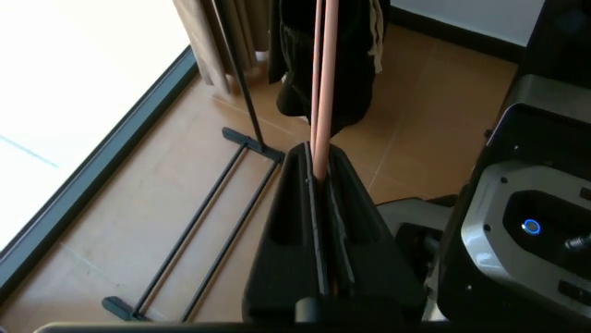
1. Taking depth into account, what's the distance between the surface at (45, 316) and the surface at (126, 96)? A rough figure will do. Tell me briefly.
About 950 mm, straight-line.
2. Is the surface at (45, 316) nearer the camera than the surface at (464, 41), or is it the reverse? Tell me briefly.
The surface at (45, 316) sits closer.
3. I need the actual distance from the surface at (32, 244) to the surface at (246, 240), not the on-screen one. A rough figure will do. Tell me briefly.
The distance is about 810 mm.
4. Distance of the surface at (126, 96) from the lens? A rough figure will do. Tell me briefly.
Around 1436 mm.
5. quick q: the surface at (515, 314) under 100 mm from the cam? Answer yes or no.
No
